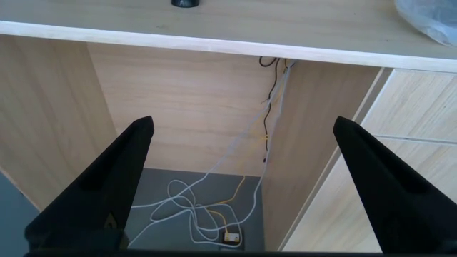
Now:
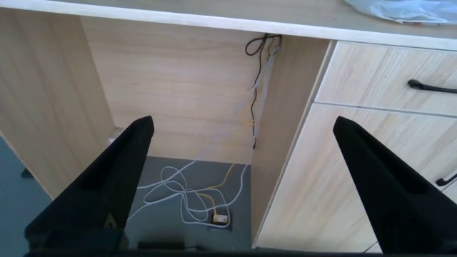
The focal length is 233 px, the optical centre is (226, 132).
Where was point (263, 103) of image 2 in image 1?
[278, 116]
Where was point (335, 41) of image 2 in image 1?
[390, 69]
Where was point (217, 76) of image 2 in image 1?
[229, 88]
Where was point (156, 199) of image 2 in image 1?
[164, 216]
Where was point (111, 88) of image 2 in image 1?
[115, 101]
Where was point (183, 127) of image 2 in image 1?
[191, 140]
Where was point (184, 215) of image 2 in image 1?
[193, 234]
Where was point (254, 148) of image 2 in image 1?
[265, 161]
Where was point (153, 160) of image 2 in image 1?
[160, 173]
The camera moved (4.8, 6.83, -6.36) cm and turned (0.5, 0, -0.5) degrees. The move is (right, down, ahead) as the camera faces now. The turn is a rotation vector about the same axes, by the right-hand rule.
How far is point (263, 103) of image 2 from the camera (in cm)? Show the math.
Same point in image 1: (278, 116)
Lens distortion: small
With the camera's turn undone = (278, 116) rotated by (-0.5, 0, 0.5) degrees = (278, 118)
Disparity in x = 278 - 263 = 15 px
Pixels from centre = 278 - 226 = 52 px
Depth = (focal length × move right - pixels from centre × move ahead) / disparity = (233 × 4.8 - 52 × (-6.36)) / 15 = (1118.4 - (-330.72)) / 15 = 1449.12 / 15 = 96.6 cm
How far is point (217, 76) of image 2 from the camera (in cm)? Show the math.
Same point in image 1: (229, 88)
Lens distortion: small
With the camera's turn undone = (229, 88) rotated by (-0.5, 0, 0.5) degrees = (229, 90)
Disparity in y = 90 - 76 = 14 px
Pixels from centre = 90 - 132 = -42 px
Depth = (focal length × move down - pixels from centre × move ahead) / disparity = (233 × 6.83 - (-42) × (-6.36)) / 14 = (1591.39 - 267.12) / 14 = 1324.27 / 14 = 94.6 cm
